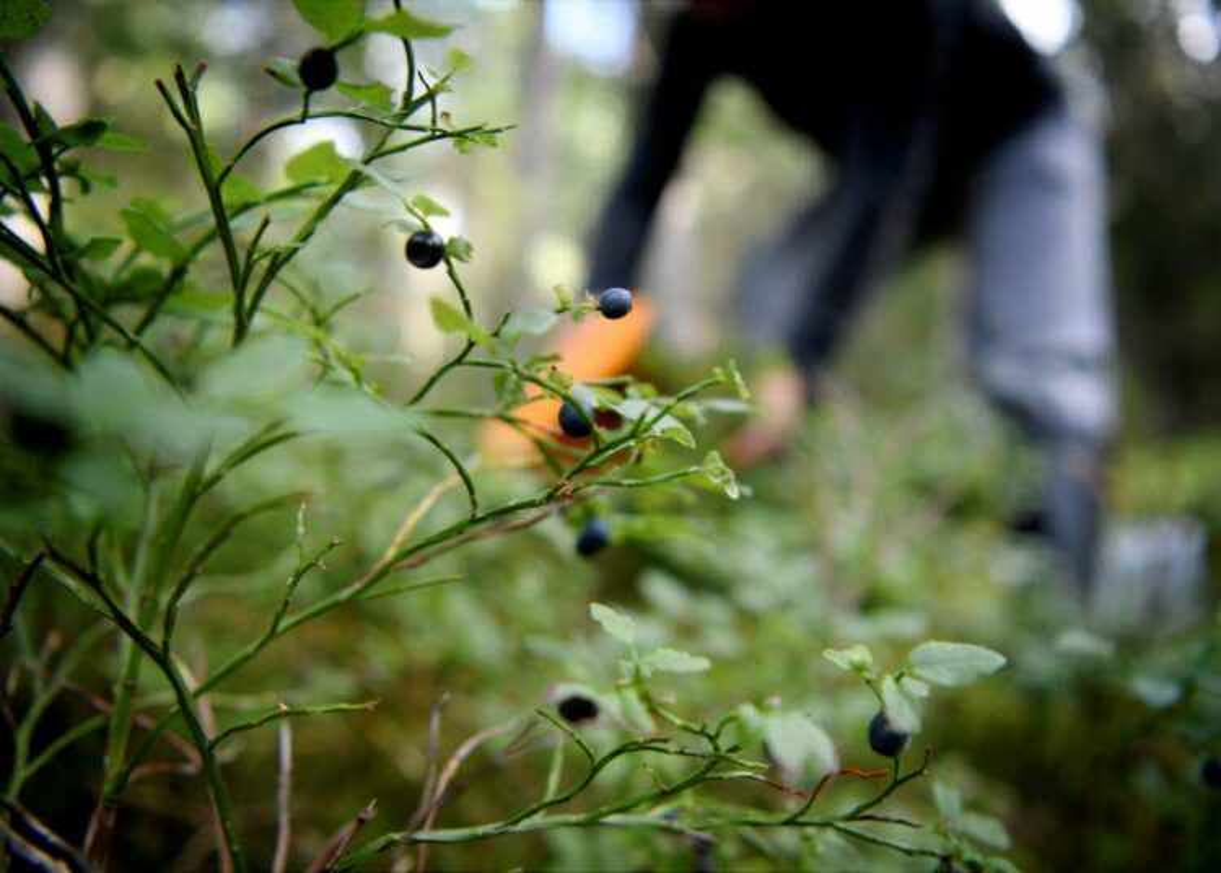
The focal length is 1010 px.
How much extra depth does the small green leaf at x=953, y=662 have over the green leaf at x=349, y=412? 3.5 cm
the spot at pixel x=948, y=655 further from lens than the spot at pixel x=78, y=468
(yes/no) yes
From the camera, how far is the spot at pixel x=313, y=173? 22.3 cm
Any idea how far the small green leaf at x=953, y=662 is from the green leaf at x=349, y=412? 13.4 cm
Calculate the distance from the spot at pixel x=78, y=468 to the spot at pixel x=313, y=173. 8.4 cm
